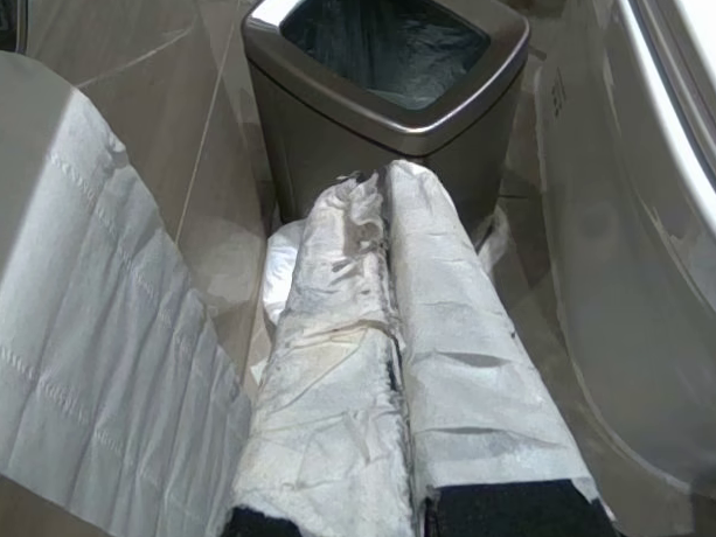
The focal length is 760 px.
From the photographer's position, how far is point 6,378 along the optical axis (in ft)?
0.565

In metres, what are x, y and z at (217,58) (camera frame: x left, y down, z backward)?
(0.119, -0.178, -0.629)

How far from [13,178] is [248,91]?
57.7 cm

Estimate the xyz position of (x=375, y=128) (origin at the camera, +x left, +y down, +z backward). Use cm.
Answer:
(-1.4, -11.6, -62.8)

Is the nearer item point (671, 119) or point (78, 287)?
point (78, 287)

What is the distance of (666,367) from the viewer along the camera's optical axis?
599 millimetres

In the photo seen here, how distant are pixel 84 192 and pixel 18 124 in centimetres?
2.7

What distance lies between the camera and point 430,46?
728mm

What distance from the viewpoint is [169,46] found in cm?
52.1

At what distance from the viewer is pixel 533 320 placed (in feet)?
2.895

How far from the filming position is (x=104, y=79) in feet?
1.410

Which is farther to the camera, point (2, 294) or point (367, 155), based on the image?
point (367, 155)

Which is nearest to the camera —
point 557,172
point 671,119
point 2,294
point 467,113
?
point 2,294

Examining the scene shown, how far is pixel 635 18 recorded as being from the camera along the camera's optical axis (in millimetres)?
468

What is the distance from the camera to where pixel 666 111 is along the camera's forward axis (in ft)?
1.406

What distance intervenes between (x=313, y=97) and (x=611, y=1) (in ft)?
0.846

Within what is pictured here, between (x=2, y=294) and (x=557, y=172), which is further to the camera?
(x=557, y=172)

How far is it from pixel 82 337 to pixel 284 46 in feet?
1.677

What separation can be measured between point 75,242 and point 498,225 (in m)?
0.787

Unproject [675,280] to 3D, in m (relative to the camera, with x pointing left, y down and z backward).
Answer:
(-0.206, 0.007, -0.508)

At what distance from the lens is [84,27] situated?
1.316 feet

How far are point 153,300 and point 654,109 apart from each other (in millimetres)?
315

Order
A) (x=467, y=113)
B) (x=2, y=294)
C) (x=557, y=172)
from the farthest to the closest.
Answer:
(x=557, y=172), (x=467, y=113), (x=2, y=294)
